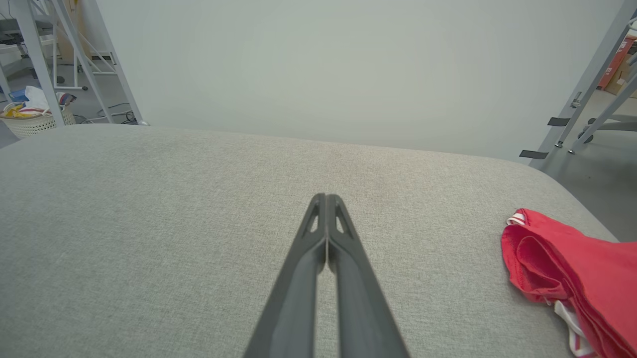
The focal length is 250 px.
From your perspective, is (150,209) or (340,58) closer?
(150,209)

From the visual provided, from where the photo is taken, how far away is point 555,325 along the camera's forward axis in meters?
0.21

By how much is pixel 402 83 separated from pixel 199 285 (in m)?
0.58

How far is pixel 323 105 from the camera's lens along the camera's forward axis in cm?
65.7

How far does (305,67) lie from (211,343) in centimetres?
58.3

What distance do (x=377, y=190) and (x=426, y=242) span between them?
3.83 inches

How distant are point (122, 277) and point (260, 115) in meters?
0.56

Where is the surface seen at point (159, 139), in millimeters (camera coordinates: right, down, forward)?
(-300, -71, 457)

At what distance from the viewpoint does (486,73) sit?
0.54 metres

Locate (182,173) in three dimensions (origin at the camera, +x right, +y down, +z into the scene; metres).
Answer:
(-0.199, -0.004, 0.359)

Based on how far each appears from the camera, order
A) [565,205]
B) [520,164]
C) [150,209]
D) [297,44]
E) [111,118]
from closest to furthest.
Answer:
[150,209], [565,205], [520,164], [297,44], [111,118]

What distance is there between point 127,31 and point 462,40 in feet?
2.75

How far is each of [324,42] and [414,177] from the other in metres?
0.39

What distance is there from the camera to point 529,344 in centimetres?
19.5

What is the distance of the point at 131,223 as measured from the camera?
0.28 metres

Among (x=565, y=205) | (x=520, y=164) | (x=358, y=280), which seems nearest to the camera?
(x=358, y=280)

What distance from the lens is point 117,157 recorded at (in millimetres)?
393

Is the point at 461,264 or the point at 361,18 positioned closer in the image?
the point at 461,264

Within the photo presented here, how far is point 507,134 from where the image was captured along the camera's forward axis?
0.61 m

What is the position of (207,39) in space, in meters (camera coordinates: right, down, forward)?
(-0.277, -0.347, 0.608)

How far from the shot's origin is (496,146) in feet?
2.08

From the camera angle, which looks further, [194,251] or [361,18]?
[361,18]

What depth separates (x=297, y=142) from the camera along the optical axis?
47.7 centimetres
